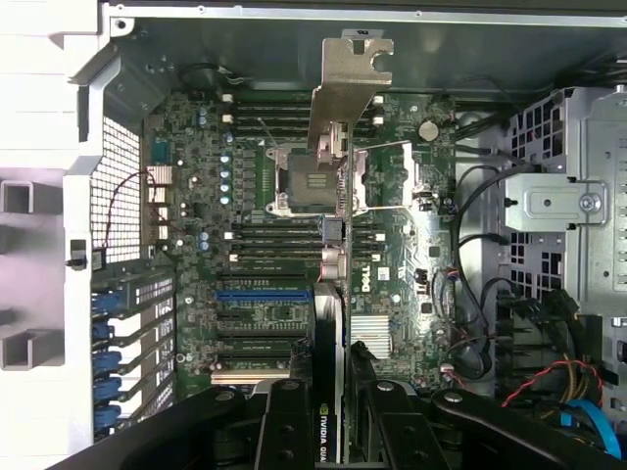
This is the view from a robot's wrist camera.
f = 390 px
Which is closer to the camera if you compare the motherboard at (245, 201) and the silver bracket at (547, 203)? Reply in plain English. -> Looking at the motherboard at (245, 201) and the silver bracket at (547, 203), what sits nearer the lens is the silver bracket.
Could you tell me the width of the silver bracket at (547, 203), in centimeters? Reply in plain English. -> The real width of the silver bracket at (547, 203) is roughly 4.8 centimeters.
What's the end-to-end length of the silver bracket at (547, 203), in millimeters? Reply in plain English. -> The longest visible dimension of the silver bracket at (547, 203) is 87 millimeters.
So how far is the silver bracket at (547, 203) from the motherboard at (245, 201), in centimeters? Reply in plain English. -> Taking depth into account, the silver bracket at (547, 203) and the motherboard at (245, 201) are 27.2 centimeters apart.
